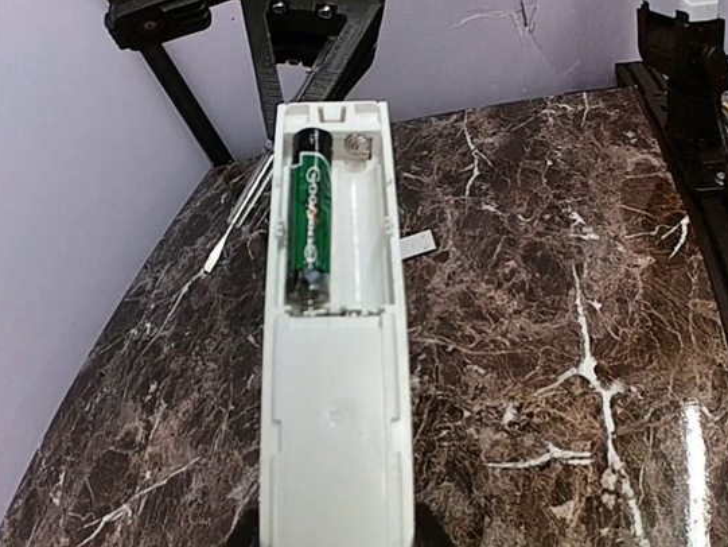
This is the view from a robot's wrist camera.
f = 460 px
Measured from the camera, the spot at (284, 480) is 7.7 centimetres away.
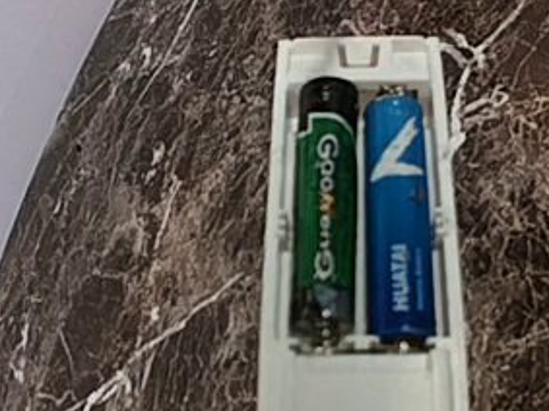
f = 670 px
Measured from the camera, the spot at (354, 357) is 8.9 centimetres away.
